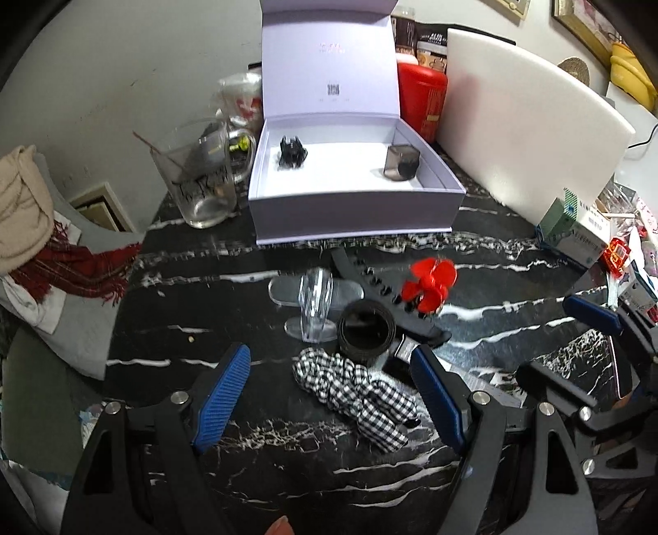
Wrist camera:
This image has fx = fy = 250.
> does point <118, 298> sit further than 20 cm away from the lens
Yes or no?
Yes
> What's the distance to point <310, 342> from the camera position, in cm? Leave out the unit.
20.0
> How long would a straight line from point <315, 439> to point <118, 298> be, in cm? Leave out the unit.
69.4
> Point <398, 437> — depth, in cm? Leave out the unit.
13.8
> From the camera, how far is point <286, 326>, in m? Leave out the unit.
0.207
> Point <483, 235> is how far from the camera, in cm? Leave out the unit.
27.7
